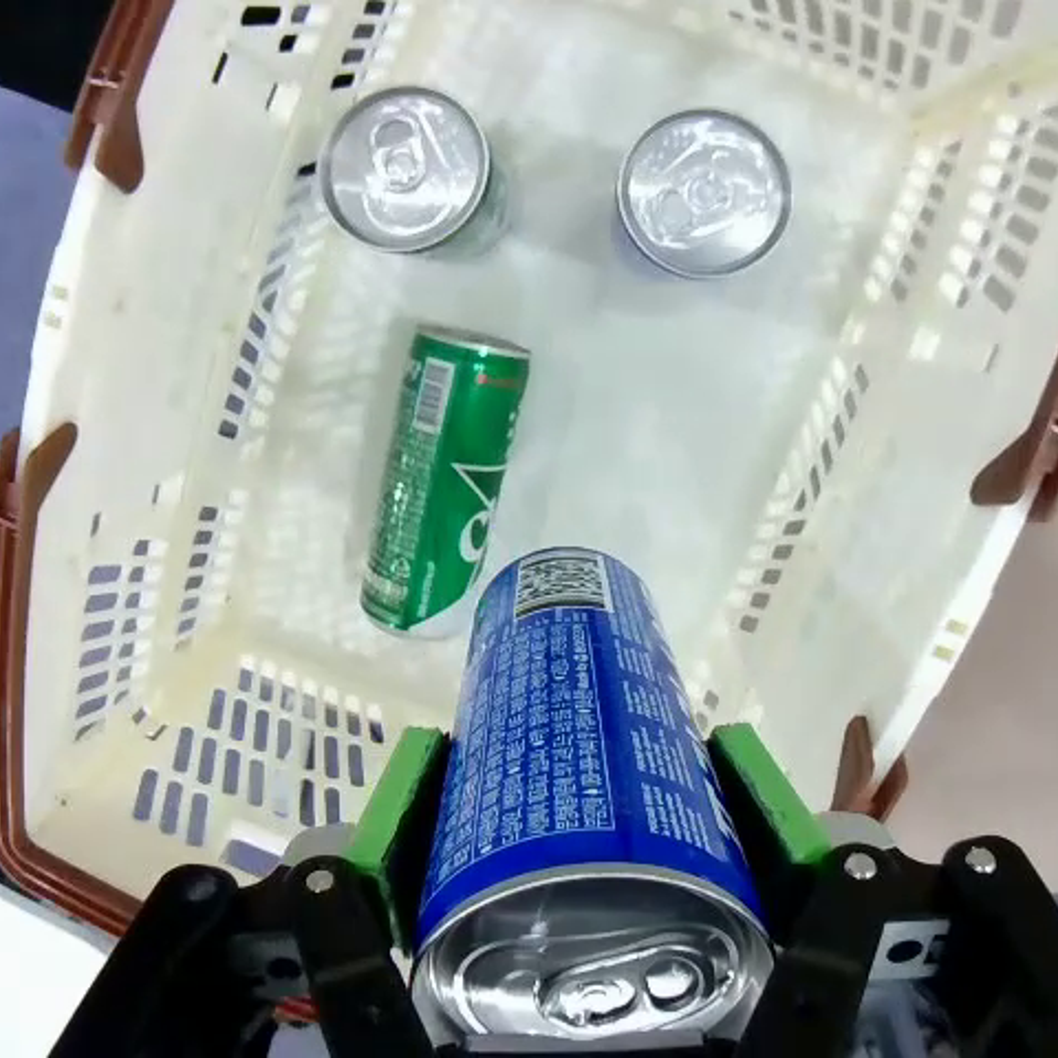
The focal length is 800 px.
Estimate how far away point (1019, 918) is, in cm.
8.3
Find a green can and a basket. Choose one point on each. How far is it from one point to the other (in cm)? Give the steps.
Green can: pixel (463, 380), depth ≈ 30.9 cm
Basket: pixel (821, 439), depth ≈ 32.4 cm
Offset in the image plane ≈ 14.9 cm
Depth offset = 32.4 - 30.9 = 1.5 cm
Straight-line distance = √(offset in the image plane² + depth offset²) = √(14.9² + 1.5²) = 15.0 cm
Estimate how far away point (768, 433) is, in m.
0.364
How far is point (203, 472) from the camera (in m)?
0.296
